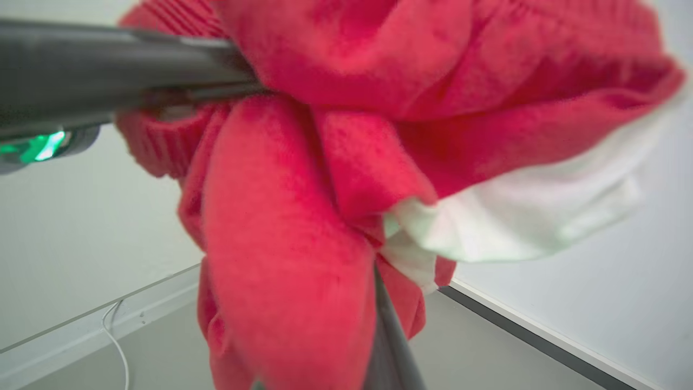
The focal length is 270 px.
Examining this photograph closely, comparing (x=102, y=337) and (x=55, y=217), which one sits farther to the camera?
(x=102, y=337)

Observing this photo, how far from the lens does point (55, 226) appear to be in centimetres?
44.4

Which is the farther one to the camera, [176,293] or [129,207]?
[176,293]

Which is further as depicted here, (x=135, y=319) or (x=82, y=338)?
(x=135, y=319)

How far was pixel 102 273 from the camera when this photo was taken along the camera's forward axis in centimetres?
53.4

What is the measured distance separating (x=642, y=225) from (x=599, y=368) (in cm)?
34.1

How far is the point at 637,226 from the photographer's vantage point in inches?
16.86

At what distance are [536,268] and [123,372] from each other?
0.900 meters

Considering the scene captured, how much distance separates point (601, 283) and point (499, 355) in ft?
0.842

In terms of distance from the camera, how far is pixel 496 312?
2.285ft

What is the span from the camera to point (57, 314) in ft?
1.528

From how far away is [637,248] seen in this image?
441mm

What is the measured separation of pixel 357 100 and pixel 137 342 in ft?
2.548

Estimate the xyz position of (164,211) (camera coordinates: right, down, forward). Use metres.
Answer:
(-0.412, -0.009, 0.597)

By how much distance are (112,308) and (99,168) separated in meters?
0.311

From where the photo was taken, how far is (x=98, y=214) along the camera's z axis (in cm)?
50.1

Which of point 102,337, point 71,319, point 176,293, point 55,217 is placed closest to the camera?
point 55,217

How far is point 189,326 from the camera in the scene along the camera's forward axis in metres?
0.626

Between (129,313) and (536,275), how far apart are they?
3.063 feet

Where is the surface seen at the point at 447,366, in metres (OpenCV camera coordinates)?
(0.225, 0.335, 0.580)

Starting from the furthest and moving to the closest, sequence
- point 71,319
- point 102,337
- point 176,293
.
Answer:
point 176,293
point 102,337
point 71,319

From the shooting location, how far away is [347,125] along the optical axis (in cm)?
6.2

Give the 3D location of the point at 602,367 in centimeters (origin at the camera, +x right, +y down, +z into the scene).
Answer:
(55.2, 32.7, 53.5)
